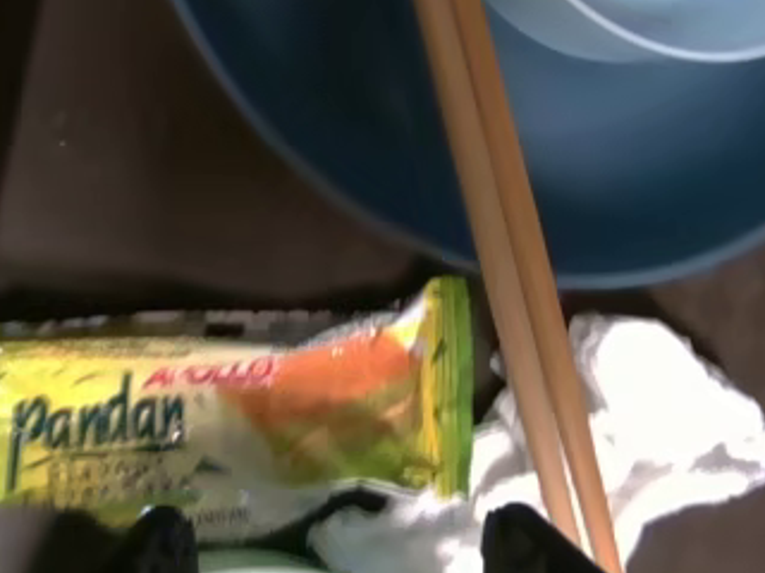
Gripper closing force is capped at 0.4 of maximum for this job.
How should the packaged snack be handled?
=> Grip gently to avoid crushing it.
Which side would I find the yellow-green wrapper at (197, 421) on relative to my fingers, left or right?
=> Measured against the claw, the yellow-green wrapper at (197, 421) lies left.
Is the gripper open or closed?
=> The gripper looks open, with its two dark fingertips apart at the bottom edge.
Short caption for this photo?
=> Snack, chopsticks and blue bowl seen from a gripper
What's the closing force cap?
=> 0.4 of maximum
